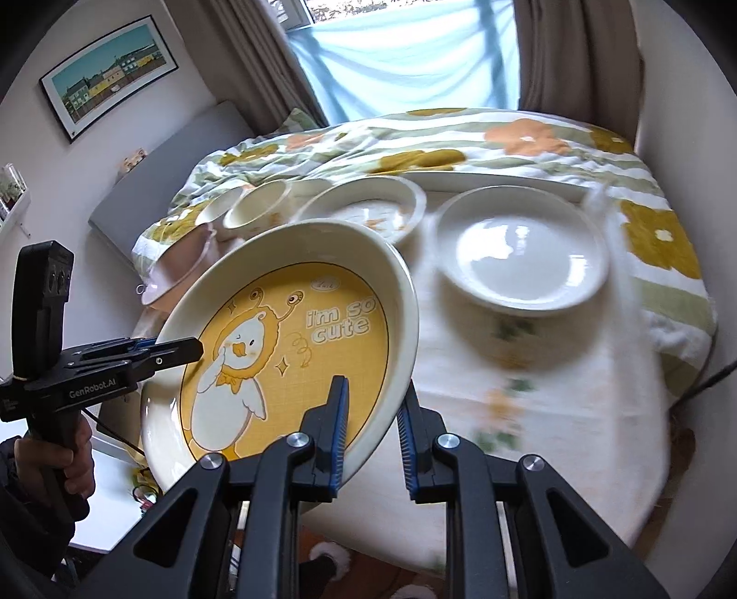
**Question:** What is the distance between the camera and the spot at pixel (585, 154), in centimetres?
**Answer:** 64 centimetres

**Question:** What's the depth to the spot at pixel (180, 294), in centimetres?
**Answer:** 33 centimetres

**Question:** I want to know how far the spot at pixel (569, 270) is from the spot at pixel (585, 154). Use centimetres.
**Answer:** 79 centimetres

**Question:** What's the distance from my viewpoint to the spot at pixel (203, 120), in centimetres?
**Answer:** 118 centimetres

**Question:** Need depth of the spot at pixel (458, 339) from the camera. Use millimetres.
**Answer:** 234 millimetres

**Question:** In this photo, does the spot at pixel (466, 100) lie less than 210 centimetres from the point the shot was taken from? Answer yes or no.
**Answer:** Yes

